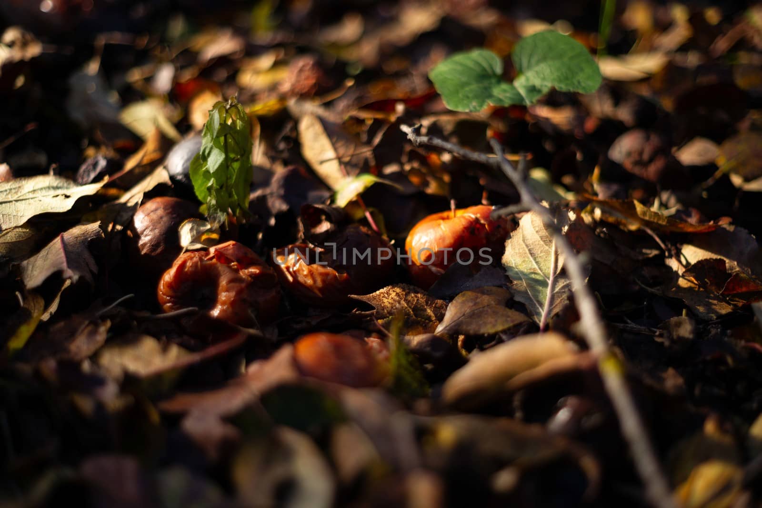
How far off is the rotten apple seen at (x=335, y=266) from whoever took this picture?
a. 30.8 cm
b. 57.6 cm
a. 30.8 cm
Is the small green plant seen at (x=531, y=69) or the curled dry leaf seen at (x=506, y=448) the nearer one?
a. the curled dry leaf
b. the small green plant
a. the curled dry leaf
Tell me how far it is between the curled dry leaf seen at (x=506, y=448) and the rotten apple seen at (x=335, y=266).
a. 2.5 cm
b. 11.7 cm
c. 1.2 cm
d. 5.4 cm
b. 11.7 cm
